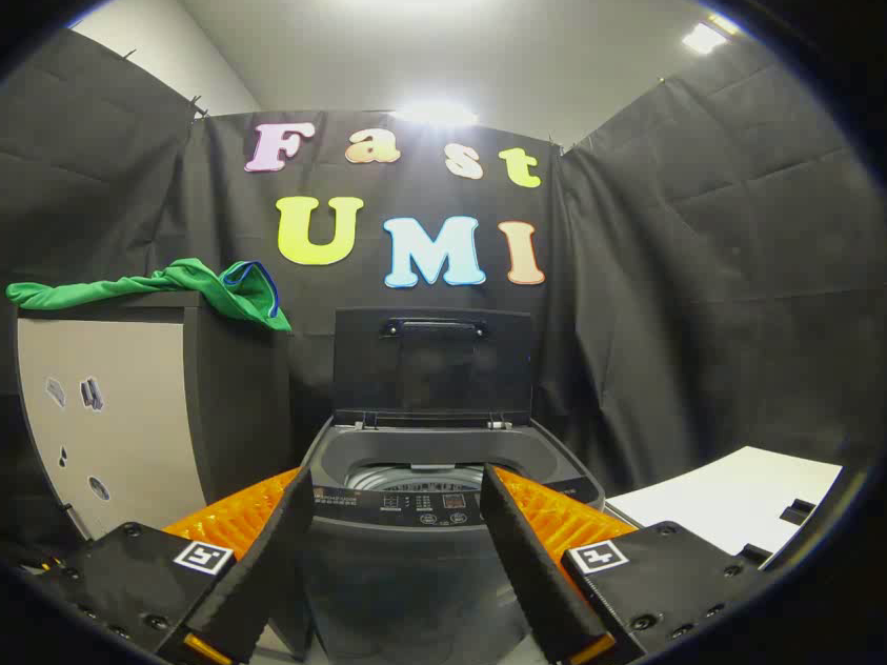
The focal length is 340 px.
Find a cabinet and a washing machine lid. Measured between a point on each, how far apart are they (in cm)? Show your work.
Cabinet: at (121, 418), depth ~ 25.8 cm
Washing machine lid: at (434, 365), depth ~ 56.8 cm
Difference in the image plane ~ 34.6 cm
Depth difference = 56.8 - 25.8 = 31.0 cm
Total distance = sqrt(difference in the image plane**2 + depth difference**2) = sqrt(34.6**2 + 31.0**2) = 46.5 cm
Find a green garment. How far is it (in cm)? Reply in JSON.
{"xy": [166, 279], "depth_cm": 25.4}
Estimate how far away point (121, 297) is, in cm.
25.1
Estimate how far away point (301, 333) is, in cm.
107.1
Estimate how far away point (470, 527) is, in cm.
26.8
